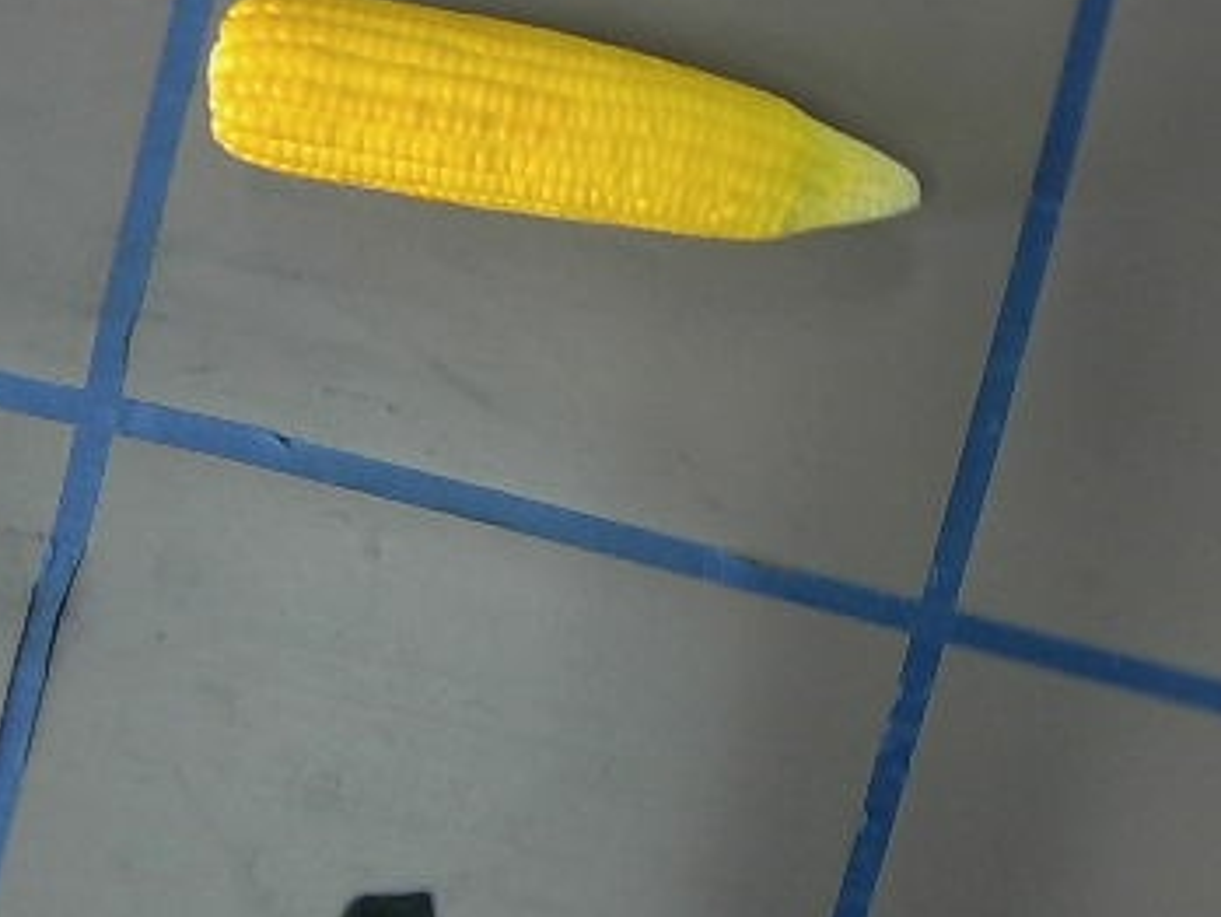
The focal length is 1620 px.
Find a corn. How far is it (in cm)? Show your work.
Pixel: (344, 89)
Edges: (210, 62), (918, 194)
Span in the image = √((918 − 210)² + (194 − 62)²) = 720 px
Real span ≈ 18.3 cm
Distance = focal length × real span ÷ span in the image = 1620 × 18.3 ÷ 720 = 41.2 cm
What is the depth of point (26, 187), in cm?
44.5
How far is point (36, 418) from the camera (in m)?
0.449
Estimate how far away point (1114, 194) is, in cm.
45.8
